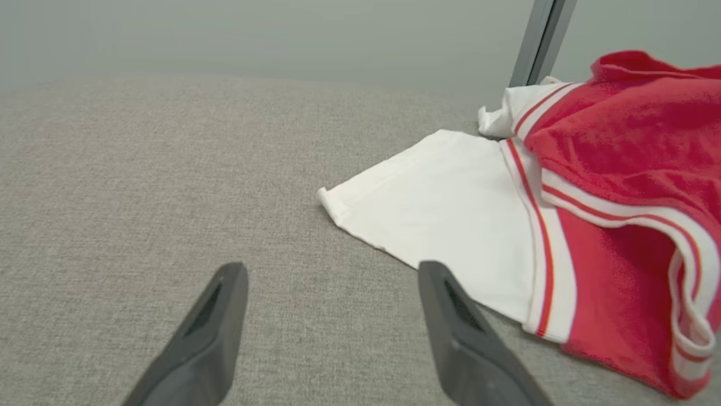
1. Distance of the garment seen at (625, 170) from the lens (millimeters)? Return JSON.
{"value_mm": 233}
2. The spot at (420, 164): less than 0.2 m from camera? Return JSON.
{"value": false}
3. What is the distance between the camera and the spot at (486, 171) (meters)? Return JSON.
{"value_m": 0.274}
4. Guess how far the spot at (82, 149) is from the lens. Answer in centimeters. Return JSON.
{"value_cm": 28.1}
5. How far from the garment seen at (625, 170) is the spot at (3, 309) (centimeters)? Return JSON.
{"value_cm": 30.8}
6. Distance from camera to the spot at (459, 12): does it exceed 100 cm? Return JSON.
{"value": false}
